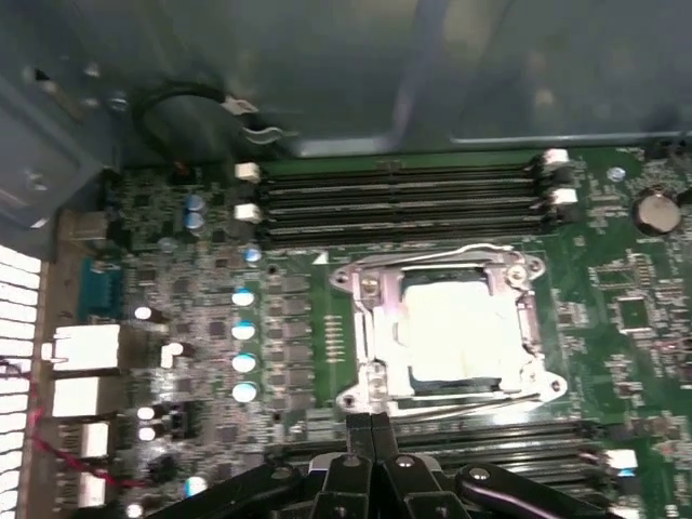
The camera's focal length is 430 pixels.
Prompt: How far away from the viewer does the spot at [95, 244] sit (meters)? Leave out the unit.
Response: 0.186

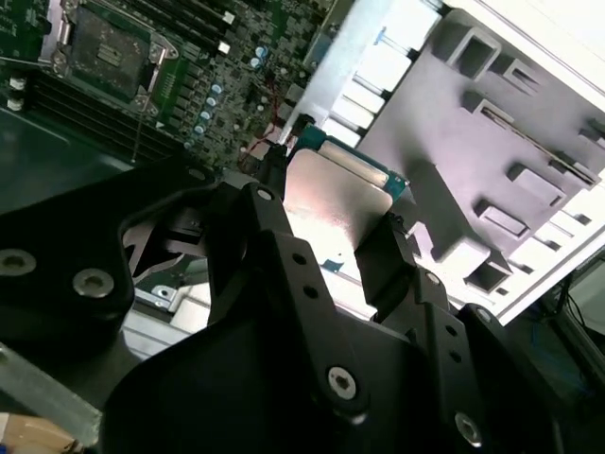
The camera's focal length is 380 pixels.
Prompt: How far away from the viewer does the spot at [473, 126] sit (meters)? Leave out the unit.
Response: 0.347

